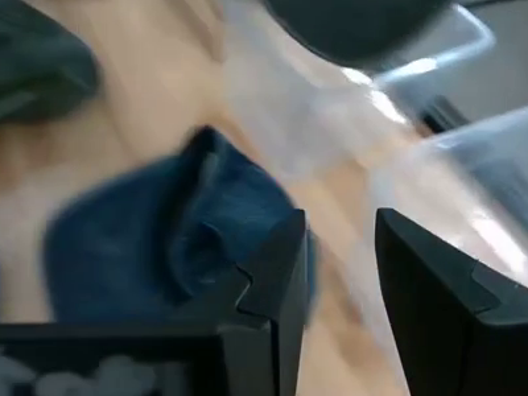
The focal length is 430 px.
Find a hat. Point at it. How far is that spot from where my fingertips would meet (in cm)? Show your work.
Where the fingertips would meet: at (350, 232), depth ≈ 10.9 cm
Hat: at (156, 232), depth ≈ 36.3 cm
Ahead = object depth - fingertip depth = 36.3 - 10.9 = 25.4 cm
Right of the fingertips ≈ -14.0 cm
Down from the fingertips ≈ 4.4 cm
Total distance = √(ahead² + right² + down²) = √(25.4² + (-14.0)² + 4.4²) = 29.3 cm
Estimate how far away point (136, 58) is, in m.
0.524
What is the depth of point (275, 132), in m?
0.426
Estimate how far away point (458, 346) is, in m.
0.064
